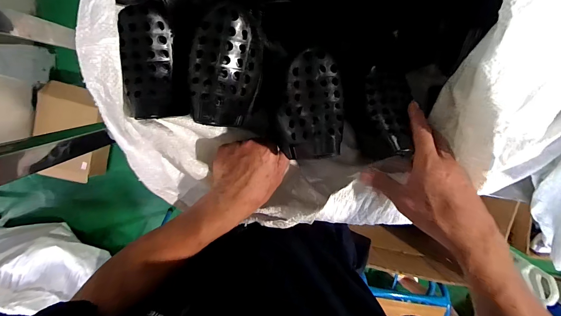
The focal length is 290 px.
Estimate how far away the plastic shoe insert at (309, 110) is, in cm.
32.8
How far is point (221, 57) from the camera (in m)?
0.280
